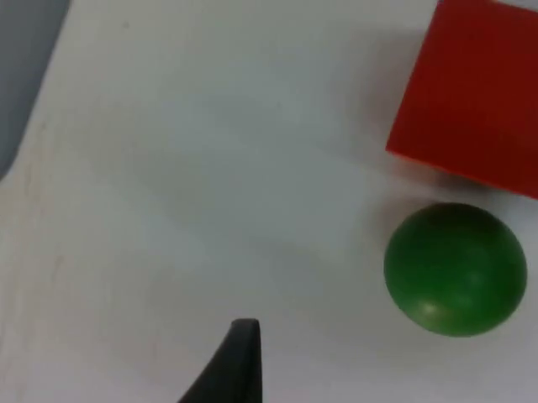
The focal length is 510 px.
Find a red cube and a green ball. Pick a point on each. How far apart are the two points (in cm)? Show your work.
Red cube: at (470, 91), depth ≈ 15.0 cm
Green ball: at (455, 269), depth ≈ 16.0 cm
Difference in the image plane ≈ 5.3 cm
Depth difference = 16.0 - 15.0 = 1.0 cm
Total distance = √(difference in the image plane² + depth difference²) = √(5.3² + 1.0²) = 5.4 cm
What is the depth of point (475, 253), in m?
0.159
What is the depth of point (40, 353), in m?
0.258
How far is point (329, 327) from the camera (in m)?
0.213
